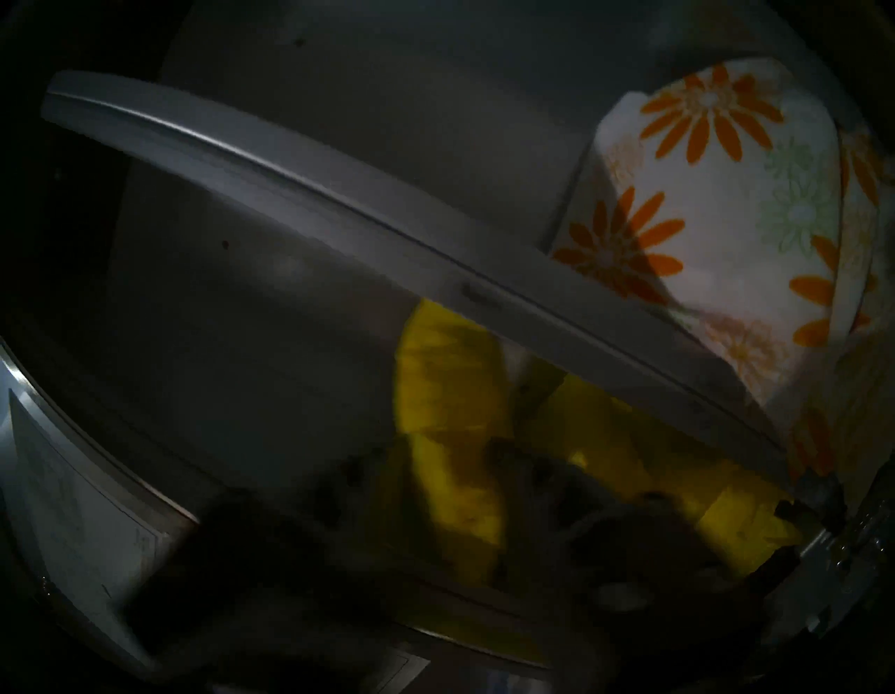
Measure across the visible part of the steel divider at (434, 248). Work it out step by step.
True size ≈ 2.5 cm
Edges: (413, 293), (454, 209)
Size in pixels = √((454 - 413)² + (293 - 209)²) = 93 px
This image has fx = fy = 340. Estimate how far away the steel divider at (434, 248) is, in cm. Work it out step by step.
Distance = focal length · true size / size in pixels = 340 · 2.5 / 93 = 9.1 cm
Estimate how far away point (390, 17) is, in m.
0.137
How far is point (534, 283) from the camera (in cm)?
8.9
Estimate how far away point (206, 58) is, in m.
0.144
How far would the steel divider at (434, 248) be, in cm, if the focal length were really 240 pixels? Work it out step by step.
Distance = focal length · true size / size in pixels = 240 · 2.5 / 93 = 6.5 cm
